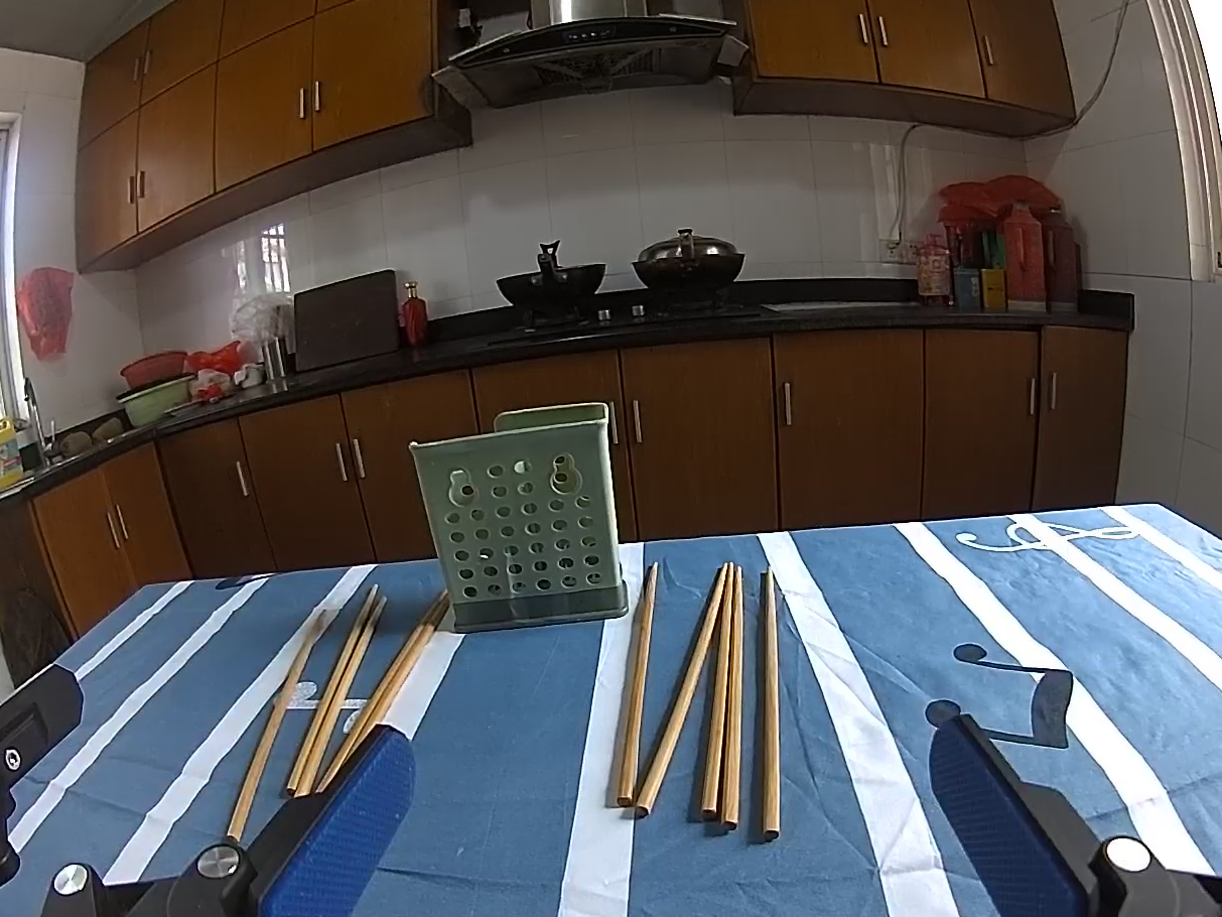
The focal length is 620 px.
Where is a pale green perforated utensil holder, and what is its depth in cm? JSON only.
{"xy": [521, 500], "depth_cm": 40.8}
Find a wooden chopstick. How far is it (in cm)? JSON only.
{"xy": [705, 632], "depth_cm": 41.0}
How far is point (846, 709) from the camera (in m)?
0.33
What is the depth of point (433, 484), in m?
0.39
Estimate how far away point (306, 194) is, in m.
1.74
